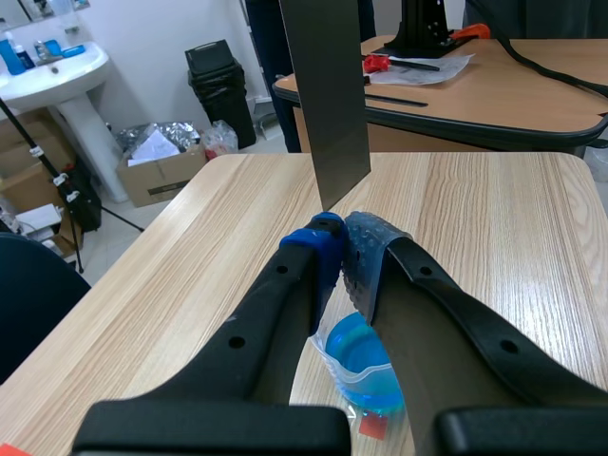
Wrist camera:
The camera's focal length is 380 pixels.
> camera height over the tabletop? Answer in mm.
313
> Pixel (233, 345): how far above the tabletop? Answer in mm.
255
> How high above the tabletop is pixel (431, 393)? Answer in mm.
229
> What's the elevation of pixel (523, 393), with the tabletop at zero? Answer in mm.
254
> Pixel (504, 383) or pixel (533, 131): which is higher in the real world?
pixel (504, 383)
